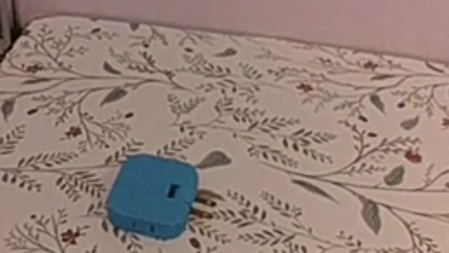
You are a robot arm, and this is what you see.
1. Sorting the image centre and the blue plug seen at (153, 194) by x ascending, which comes first, the centre or the object?
the object
2. Does the blue plug lie within pixel columns 0 to width / 2?
yes
